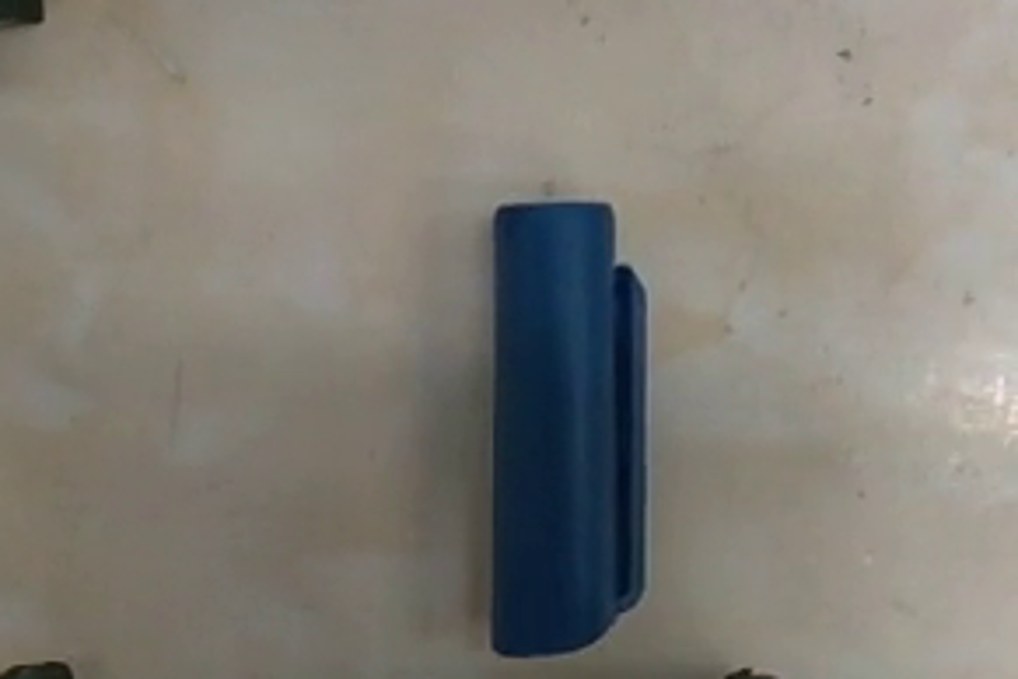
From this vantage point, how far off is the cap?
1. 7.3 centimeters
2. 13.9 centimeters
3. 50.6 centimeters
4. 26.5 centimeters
2
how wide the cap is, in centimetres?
1.5 centimeters
